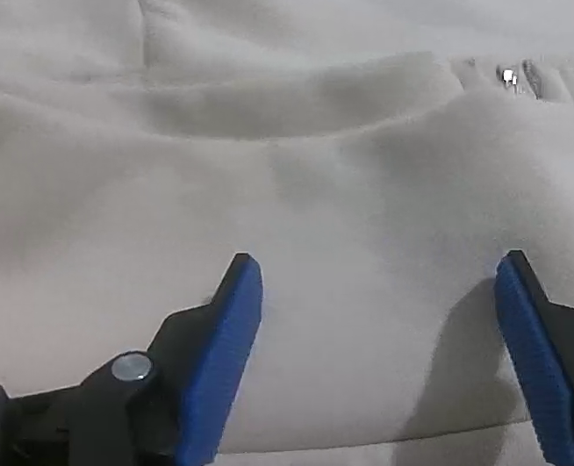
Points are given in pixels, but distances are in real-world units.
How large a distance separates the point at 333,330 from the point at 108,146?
0.257 ft

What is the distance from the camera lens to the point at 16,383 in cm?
11.9

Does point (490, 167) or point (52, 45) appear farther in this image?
point (52, 45)

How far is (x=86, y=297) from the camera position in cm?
13.0

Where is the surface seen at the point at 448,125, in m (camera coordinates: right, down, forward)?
(0.044, -0.029, 0.142)

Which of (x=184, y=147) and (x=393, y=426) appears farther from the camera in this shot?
(x=184, y=147)

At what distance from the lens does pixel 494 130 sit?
139 mm

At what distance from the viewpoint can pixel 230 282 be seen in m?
0.112

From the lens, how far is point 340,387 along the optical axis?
4.74 inches

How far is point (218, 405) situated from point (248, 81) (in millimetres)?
100

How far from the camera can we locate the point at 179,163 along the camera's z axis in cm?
14.6

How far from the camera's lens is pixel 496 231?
13.1cm

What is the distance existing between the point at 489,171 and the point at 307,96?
0.057 metres

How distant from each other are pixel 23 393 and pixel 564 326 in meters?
0.120

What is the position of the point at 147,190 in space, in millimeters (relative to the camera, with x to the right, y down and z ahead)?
(-37, -10, 142)

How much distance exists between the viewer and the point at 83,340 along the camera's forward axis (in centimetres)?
12.5

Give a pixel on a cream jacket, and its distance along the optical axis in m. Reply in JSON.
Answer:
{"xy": [376, 31], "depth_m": 0.187}

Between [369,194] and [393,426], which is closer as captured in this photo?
[393,426]
